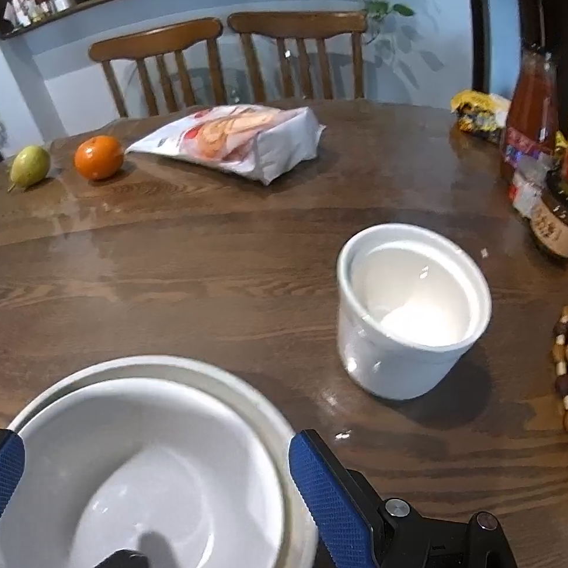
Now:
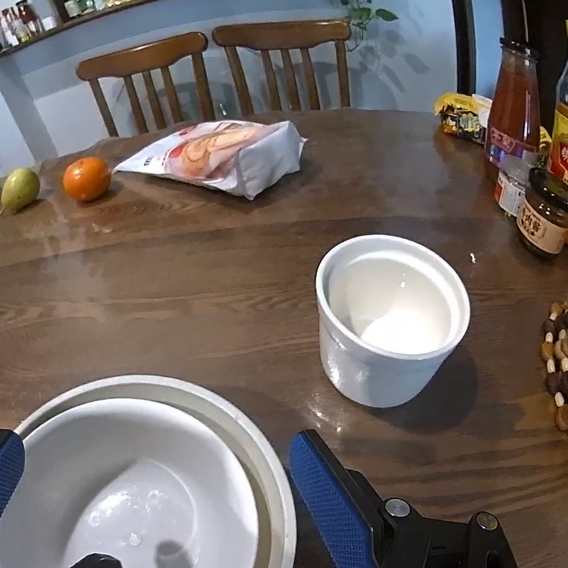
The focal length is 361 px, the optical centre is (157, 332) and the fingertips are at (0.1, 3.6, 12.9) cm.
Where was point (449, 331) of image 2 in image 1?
[468, 325]
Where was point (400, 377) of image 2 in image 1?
[418, 369]
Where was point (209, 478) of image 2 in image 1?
[226, 464]
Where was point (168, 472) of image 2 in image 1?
[180, 458]
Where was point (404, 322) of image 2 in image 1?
[421, 314]
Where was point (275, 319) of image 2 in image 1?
[292, 305]
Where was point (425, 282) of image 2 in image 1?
[445, 276]
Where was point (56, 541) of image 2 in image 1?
[62, 533]
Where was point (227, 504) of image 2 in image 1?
[247, 492]
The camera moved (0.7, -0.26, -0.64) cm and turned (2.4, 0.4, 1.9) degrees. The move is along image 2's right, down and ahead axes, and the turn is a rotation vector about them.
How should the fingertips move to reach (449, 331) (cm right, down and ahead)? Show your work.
Match in image 1: (468, 325)
Lens distortion: too large to triangulate
Estimated depth: about 13.2 cm
Right of the camera: about 14.1 cm
Down from the camera: about -0.1 cm
Offset = (right, down, depth) - fingertips = (14.1, -0.1, 13.2) - (0.1, 3.6, 12.9) = (14.0, -3.7, 0.3) cm
Between the fingers? no
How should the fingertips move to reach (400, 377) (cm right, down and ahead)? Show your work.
Match in image 1: (418, 369)
Lens distortion: too large to triangulate
Estimated depth: about 13.7 cm
Right of the camera: about 11.1 cm
Down from the camera: about 2.1 cm
Offset = (right, down, depth) - fingertips = (11.1, 2.1, 13.7) - (0.1, 3.6, 12.9) = (11.0, -1.5, 0.8) cm
Between the fingers? no
